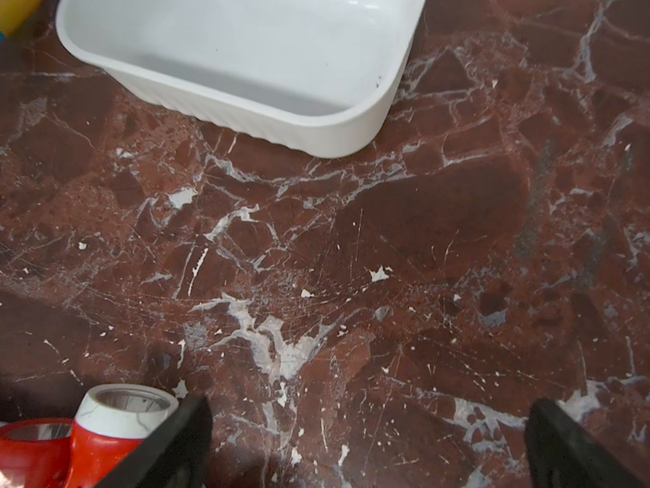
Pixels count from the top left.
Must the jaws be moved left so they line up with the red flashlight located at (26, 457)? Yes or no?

Yes.

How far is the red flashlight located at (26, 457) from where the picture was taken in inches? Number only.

7.2

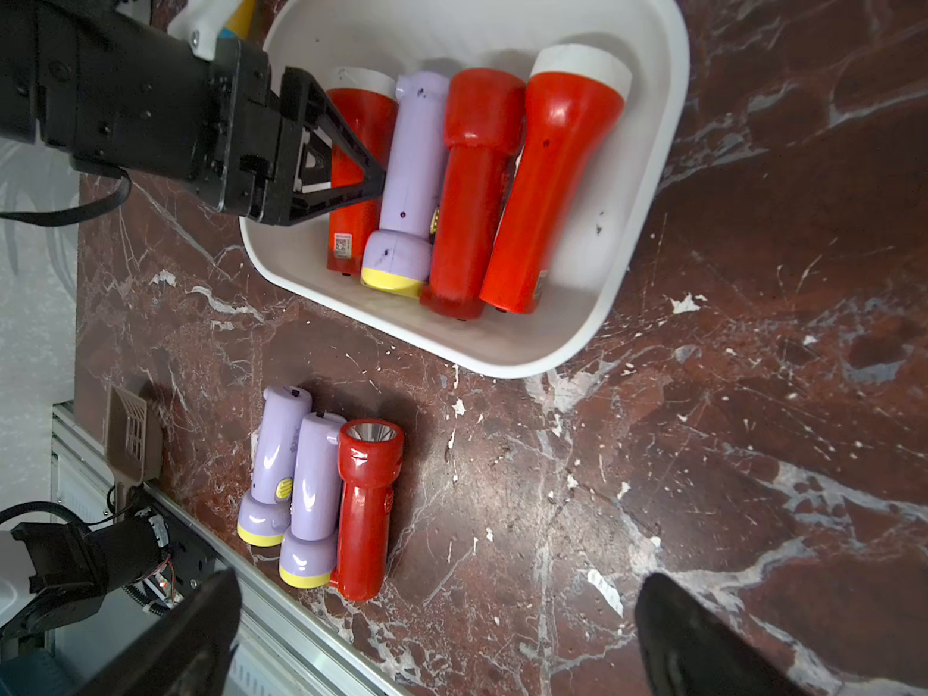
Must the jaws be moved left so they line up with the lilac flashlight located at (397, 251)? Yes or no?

Yes.

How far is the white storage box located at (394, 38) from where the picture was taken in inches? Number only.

10.8

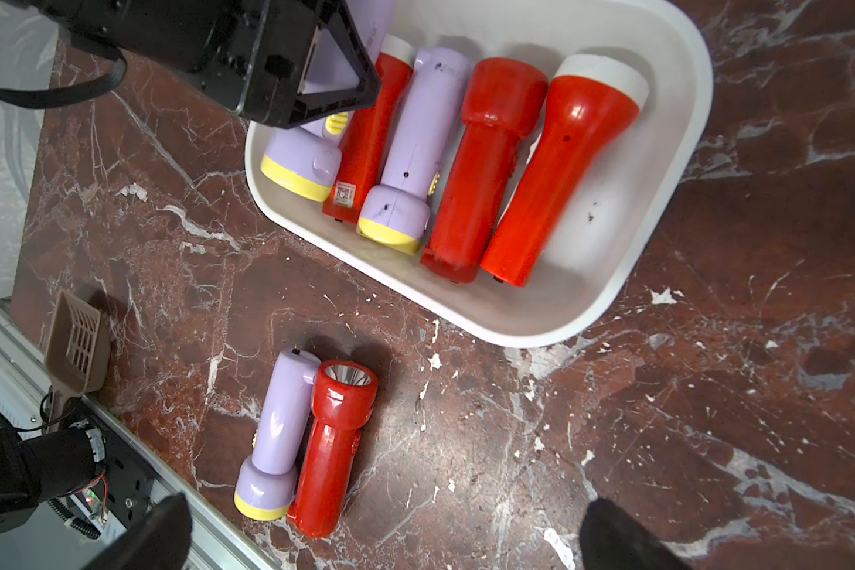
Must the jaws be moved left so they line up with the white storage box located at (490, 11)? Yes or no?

No.

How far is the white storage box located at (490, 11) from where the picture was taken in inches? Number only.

9.1

